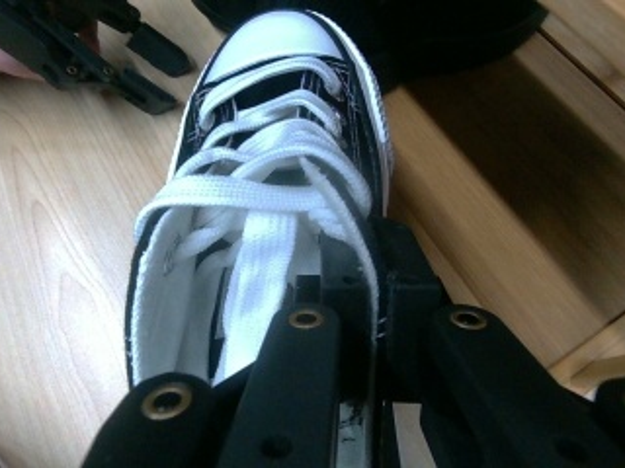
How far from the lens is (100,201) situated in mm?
283

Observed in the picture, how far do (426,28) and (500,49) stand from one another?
6.8cm

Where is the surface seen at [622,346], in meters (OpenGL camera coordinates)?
(0.176, -0.064, -0.236)

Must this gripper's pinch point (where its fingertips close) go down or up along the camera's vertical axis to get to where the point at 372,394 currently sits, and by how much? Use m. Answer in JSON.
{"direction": "down", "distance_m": 0.024}

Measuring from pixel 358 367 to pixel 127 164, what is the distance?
10.29 inches

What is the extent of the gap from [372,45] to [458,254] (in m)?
0.148

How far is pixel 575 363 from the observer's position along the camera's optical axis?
0.232 m

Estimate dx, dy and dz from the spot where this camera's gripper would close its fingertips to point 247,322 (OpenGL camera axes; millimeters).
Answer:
(-26, -12, 14)

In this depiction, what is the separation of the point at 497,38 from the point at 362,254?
11.14 inches

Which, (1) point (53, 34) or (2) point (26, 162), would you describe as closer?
(1) point (53, 34)

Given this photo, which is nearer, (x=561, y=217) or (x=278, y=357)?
(x=278, y=357)

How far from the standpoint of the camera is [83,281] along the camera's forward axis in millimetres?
262

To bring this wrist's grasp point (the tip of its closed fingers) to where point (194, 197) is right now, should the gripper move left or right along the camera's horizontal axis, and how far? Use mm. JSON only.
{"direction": "left", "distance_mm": 37}

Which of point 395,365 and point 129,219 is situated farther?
point 129,219

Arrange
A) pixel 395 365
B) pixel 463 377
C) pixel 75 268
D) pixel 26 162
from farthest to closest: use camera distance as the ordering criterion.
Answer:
pixel 26 162
pixel 75 268
pixel 395 365
pixel 463 377

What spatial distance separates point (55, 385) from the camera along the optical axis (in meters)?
0.238

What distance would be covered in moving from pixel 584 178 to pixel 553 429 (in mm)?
286

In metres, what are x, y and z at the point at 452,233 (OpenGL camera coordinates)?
(0.089, 0.001, -0.269)

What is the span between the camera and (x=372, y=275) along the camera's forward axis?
8.8 cm

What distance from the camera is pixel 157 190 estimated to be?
288 millimetres

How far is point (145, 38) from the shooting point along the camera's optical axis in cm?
30.2

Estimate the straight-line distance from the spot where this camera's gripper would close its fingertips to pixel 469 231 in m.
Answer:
0.181

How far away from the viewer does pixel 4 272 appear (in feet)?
0.868

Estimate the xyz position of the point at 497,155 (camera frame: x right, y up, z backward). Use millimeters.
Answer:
(128, 55, -291)

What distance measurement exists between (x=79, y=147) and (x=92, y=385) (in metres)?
0.165

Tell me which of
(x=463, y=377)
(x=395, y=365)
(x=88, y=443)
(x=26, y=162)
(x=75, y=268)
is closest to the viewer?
(x=463, y=377)

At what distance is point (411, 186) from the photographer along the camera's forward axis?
0.928 ft
